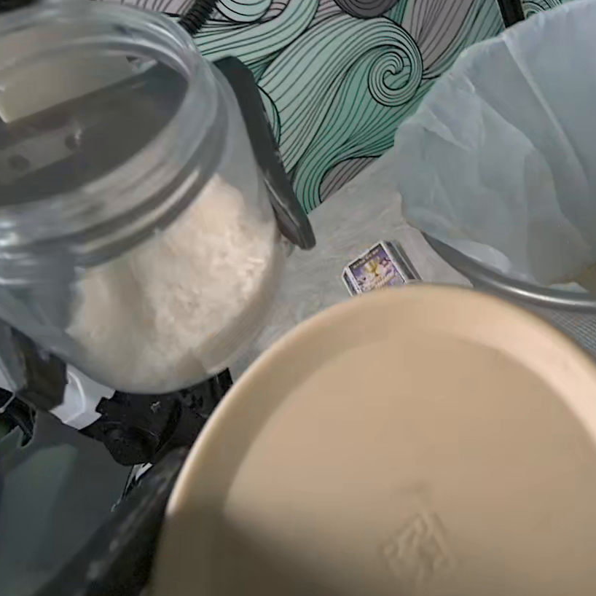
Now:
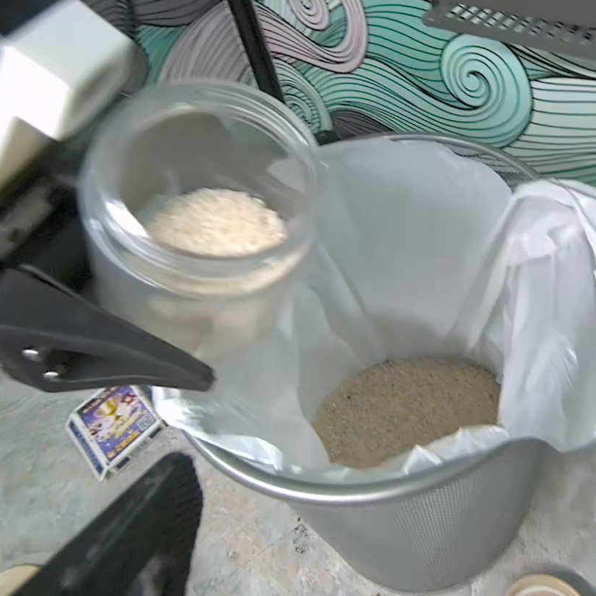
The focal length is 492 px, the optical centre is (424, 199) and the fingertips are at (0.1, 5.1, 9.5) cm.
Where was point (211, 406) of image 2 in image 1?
[446, 223]
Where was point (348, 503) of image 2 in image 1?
[572, 308]
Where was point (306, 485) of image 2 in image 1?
[531, 288]
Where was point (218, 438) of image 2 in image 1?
[453, 242]
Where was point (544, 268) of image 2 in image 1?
out of view
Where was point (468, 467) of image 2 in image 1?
out of view
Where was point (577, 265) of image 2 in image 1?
out of view
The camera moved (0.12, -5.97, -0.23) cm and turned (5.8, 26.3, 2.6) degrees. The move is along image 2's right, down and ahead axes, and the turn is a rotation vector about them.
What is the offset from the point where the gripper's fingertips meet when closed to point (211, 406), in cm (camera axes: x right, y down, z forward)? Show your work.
Same point in image 1: (446, 223)
Lens distortion: small, but non-square pixels can throw off triangulation
Estimated depth ≈ 26.3 cm
Right of the camera ≈ -11.4 cm
Down from the camera ≈ 10.4 cm
From the fingertips = (right, down, depth) - fingertips = (-11.4, 10.4, 26.3) - (0.1, 5.1, 9.5) = (-11.5, 5.3, 16.8) cm
If I closed now, would that point be between the fingertips? no
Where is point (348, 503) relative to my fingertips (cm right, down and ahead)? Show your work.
Same point in image 1: (572, 308)
Lens distortion: small, but non-square pixels can throw off triangulation
Estimated depth ≈ 21.8 cm
Right of the camera ≈ -3.4 cm
Down from the camera ≈ 12.6 cm
From the fingertips = (right, down, depth) - fingertips = (-3.4, 12.6, 21.8) - (0.1, 5.1, 9.5) = (-3.5, 7.5, 12.3) cm
If I closed now, would that point be between the fingertips? no
